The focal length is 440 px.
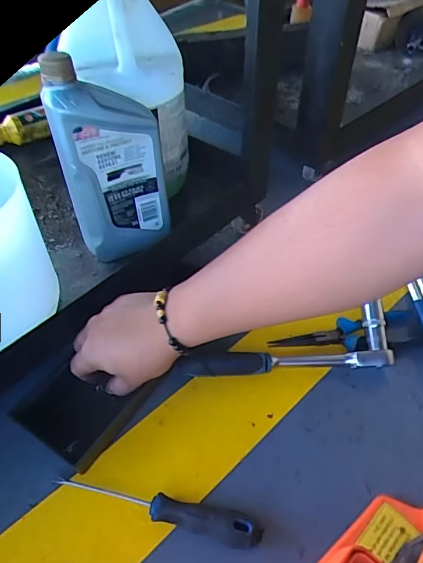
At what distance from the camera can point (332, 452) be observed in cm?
44.8

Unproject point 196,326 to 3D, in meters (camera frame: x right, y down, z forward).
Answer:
(-0.013, 0.038, 0.371)

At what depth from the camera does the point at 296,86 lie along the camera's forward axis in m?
0.917

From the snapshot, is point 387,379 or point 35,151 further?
point 35,151

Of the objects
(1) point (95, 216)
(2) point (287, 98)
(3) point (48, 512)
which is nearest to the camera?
(3) point (48, 512)

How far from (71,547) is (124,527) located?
1.89 inches

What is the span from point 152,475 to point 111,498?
0.042 meters

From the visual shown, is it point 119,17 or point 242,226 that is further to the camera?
point 242,226

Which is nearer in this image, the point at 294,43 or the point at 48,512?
the point at 48,512

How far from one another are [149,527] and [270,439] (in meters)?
0.143

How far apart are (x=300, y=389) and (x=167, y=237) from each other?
244 mm

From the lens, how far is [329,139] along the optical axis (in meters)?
0.716

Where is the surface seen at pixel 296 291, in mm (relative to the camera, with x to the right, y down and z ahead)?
(61, 7, 317)

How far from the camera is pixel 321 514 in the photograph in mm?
406

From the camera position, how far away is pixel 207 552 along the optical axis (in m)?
0.382

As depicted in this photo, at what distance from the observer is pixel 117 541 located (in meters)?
0.386

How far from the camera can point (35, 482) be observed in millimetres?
417

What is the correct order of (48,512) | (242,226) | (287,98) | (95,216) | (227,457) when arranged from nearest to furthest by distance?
(48,512) → (227,457) → (95,216) → (242,226) → (287,98)

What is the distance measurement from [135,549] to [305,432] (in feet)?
0.646

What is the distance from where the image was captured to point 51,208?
63.4cm

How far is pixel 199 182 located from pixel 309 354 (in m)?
0.295

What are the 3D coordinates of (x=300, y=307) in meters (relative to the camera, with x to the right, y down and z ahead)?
(0.066, 0.020, 0.329)

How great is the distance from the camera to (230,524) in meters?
0.379
